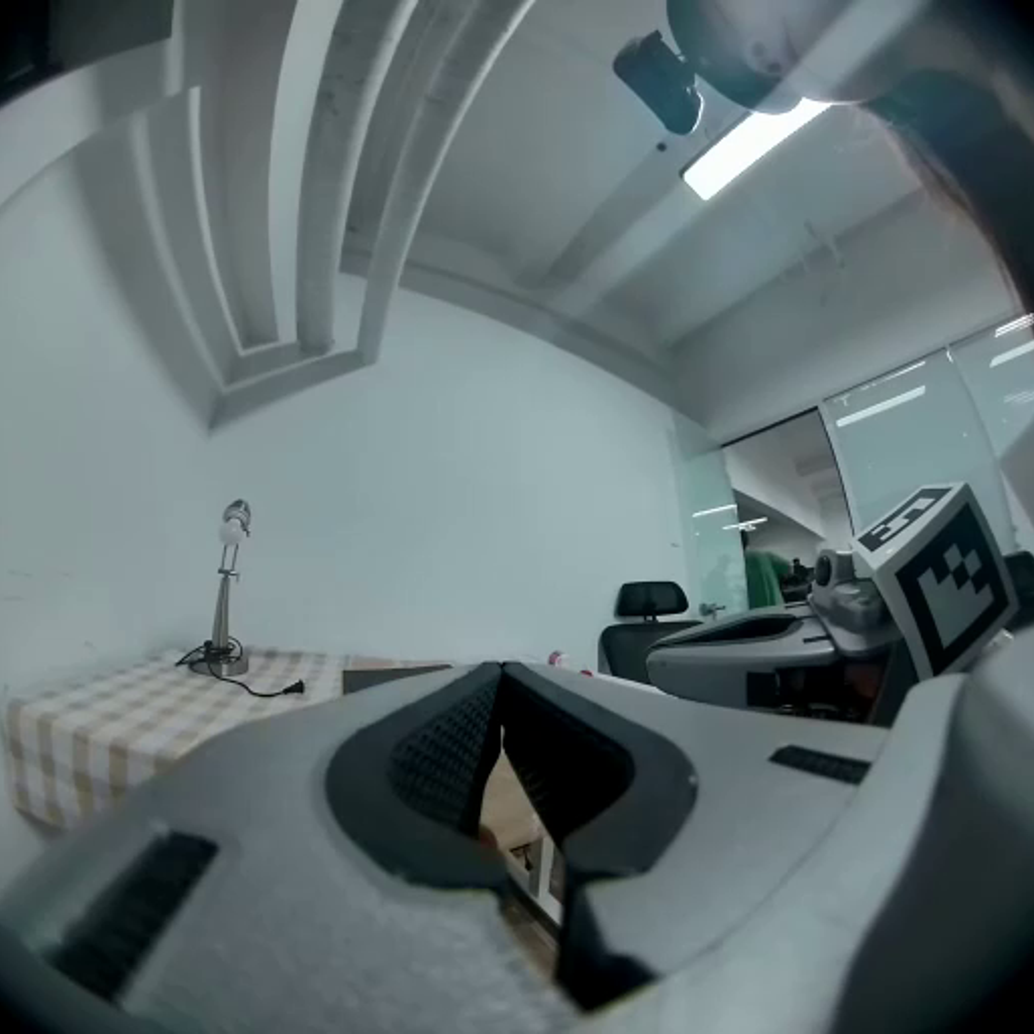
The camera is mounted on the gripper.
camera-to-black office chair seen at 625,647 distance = 130.7 cm
